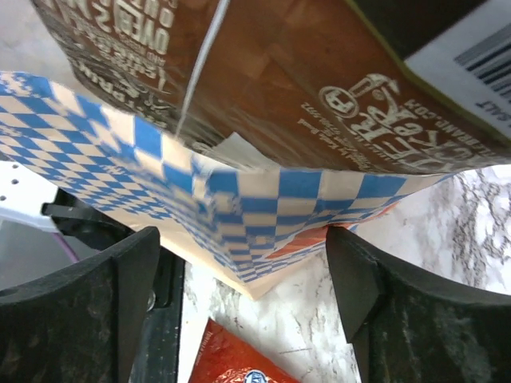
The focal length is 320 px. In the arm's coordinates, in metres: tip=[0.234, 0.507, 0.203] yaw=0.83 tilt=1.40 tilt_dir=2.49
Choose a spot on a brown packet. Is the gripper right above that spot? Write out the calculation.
Brown packet: at (299, 108)
Where the gripper would land: (334, 295)
Gap right in the image ~ 0.050 m, after correcting for the viewing angle (in raw pixels, the point is left of the landing spot)
Gap up in the image ~ 0.001 m
Image right, in the arm's axes = (cos(yaw), sin(yaw)) = (cos(0.83), sin(0.83)) = (0.675, 0.738)
Image up, in the arm's axes = (-sin(yaw), cos(yaw)) = (-0.738, 0.675)
Move = gap right * image right + gap up * image up = 0.050 * (0.675, 0.738) + 0.001 * (-0.738, 0.675) = (0.033, 0.038) m
Target = tip + move = (0.234, 0.507) + (0.033, 0.038) = (0.267, 0.545) m
Distance to move = sqrt(0.033**2 + 0.038**2) = 0.050 m
Lined up (within 0.02 m)? 0.050 >= 0.02, so no
